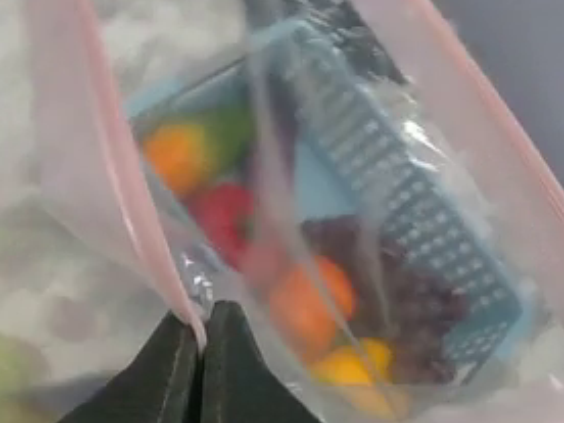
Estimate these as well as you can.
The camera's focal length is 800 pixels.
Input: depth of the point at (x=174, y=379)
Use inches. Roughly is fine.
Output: approx. 4 in
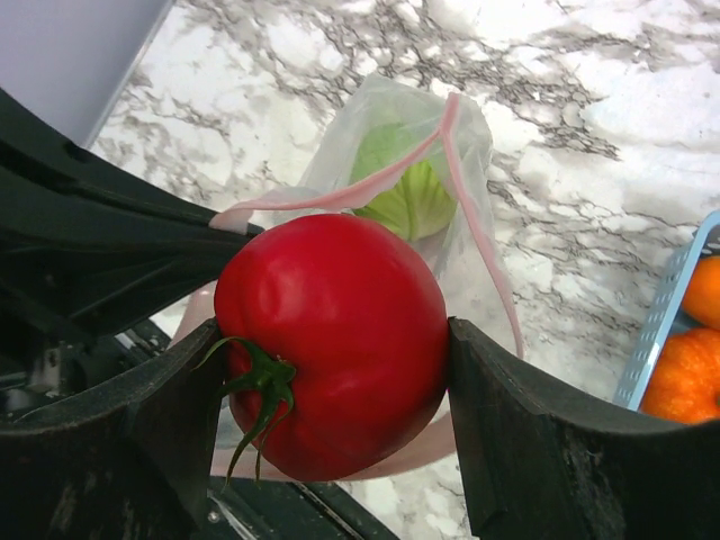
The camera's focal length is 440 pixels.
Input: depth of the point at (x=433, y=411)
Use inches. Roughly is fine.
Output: approx. 5 in
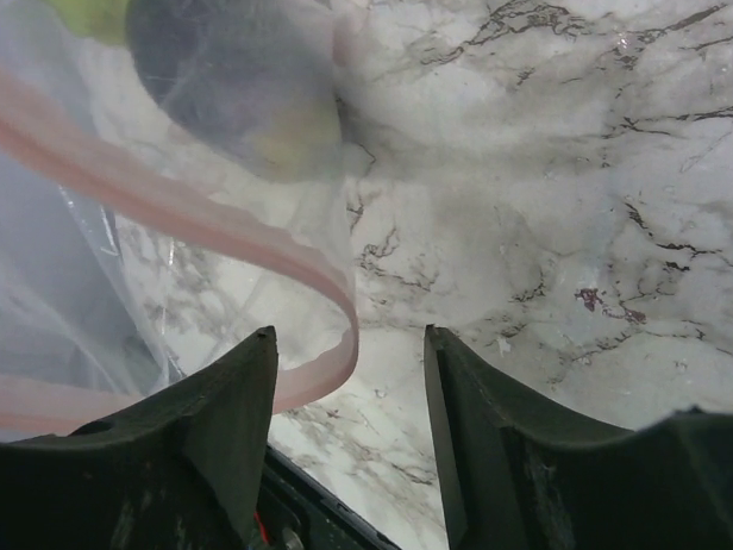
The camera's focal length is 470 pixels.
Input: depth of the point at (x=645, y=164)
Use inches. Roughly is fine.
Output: approx. 6 in
